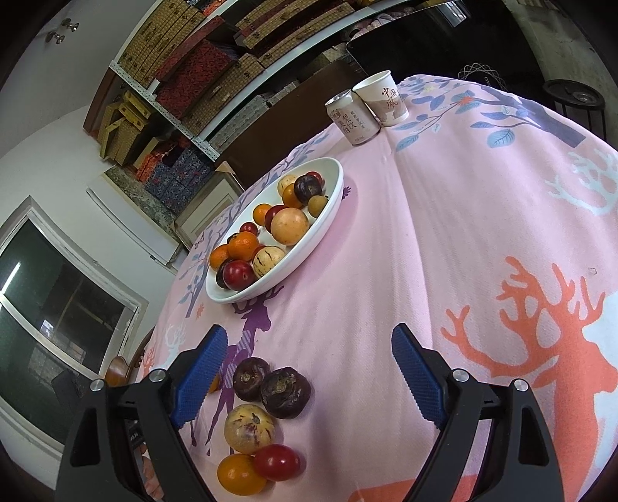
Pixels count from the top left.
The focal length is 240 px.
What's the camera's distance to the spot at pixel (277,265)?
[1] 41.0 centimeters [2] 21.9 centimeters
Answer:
[2] 21.9 centimeters
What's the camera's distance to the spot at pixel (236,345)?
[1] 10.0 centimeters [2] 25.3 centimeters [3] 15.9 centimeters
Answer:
[2] 25.3 centimeters
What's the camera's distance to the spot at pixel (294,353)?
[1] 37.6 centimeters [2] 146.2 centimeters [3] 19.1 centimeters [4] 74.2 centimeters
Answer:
[3] 19.1 centimeters
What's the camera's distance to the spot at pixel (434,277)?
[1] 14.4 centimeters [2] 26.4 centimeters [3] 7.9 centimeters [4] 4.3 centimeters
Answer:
[1] 14.4 centimeters
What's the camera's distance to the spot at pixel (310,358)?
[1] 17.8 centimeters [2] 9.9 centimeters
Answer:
[1] 17.8 centimeters
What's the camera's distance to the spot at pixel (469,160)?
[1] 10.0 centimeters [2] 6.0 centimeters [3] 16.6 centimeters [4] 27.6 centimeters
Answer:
[3] 16.6 centimeters
